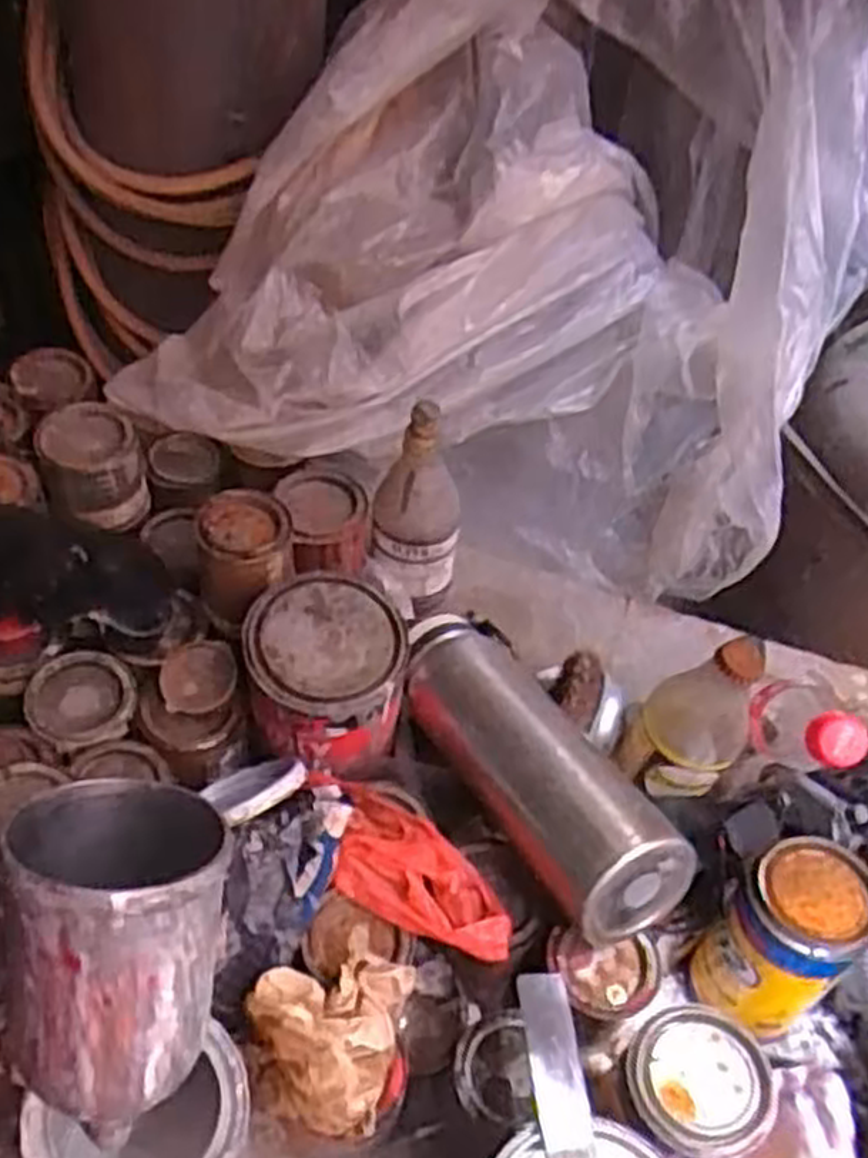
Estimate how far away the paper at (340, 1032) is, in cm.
55.6
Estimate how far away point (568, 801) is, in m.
0.634
